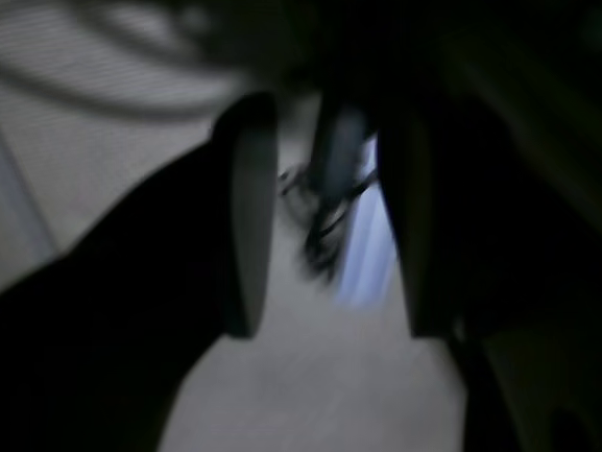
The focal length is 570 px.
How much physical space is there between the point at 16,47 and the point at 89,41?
0.068 meters

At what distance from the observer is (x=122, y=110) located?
0.553 meters

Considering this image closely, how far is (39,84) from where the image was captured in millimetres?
546

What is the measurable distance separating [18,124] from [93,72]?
0.098m

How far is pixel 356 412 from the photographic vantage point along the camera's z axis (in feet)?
2.208

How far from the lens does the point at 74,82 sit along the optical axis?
1.782 ft

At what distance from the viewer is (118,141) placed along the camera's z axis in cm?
57.1

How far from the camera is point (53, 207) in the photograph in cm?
61.6

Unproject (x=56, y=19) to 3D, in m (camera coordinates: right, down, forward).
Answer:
(-0.216, -0.185, 0.512)

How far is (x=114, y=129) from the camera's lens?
565 mm

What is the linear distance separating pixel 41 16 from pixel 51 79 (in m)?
0.058

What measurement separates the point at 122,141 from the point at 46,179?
0.094 metres

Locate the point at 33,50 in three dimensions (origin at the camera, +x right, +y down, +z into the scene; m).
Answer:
(-0.242, -0.161, 0.529)

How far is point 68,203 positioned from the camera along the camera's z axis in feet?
2.012

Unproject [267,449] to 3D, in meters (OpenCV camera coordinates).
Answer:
(-0.037, 0.265, 0.709)

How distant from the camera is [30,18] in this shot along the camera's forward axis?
0.514m
